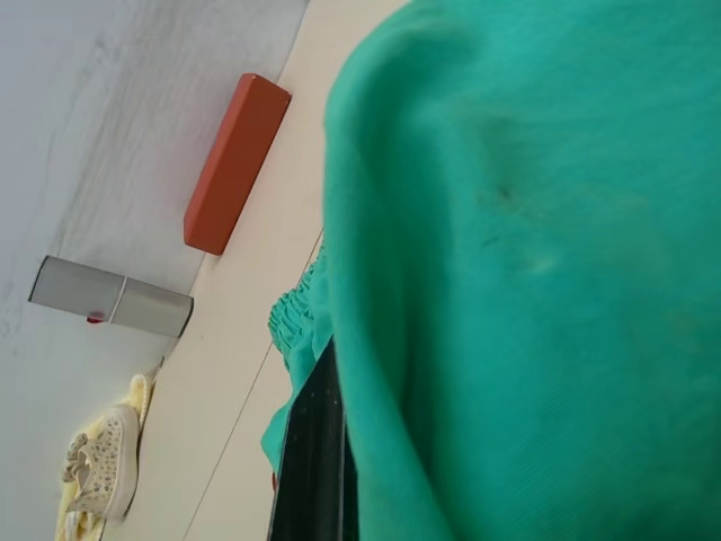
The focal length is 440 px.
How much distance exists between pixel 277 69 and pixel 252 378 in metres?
0.485

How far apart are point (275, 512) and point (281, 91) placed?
1.852 feet

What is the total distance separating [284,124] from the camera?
0.556 meters

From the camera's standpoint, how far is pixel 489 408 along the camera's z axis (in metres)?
0.064

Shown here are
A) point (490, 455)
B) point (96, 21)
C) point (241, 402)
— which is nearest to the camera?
point (490, 455)

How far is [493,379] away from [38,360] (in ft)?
2.619

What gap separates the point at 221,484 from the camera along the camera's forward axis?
35.0 cm

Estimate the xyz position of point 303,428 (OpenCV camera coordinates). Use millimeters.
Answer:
(-9, 25, 68)

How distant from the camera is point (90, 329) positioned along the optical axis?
682mm

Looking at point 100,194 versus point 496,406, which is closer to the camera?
point 496,406

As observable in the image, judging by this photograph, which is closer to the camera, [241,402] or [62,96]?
[241,402]

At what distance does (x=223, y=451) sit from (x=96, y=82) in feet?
1.656

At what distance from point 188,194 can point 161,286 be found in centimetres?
15.3

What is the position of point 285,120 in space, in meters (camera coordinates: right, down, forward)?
(-0.095, -0.184, 0.564)

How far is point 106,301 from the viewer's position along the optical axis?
598 mm

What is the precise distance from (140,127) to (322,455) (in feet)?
2.188

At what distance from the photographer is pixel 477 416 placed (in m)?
0.064

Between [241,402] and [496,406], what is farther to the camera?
[241,402]

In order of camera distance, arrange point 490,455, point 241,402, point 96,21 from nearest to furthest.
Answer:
point 490,455, point 241,402, point 96,21

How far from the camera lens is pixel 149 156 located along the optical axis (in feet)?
2.077

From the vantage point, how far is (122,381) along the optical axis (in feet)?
2.370

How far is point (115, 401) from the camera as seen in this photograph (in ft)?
2.389

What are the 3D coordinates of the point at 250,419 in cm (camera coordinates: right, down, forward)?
(-8.5, 11.9, 34.2)
